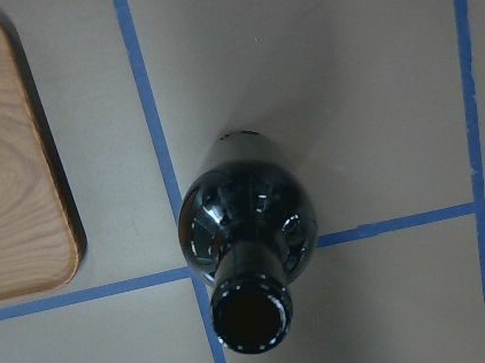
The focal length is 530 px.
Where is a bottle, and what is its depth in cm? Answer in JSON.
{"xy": [246, 217], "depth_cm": 25.1}
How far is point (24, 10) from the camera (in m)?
0.38
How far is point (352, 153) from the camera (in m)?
0.42
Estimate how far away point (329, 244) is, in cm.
44.3
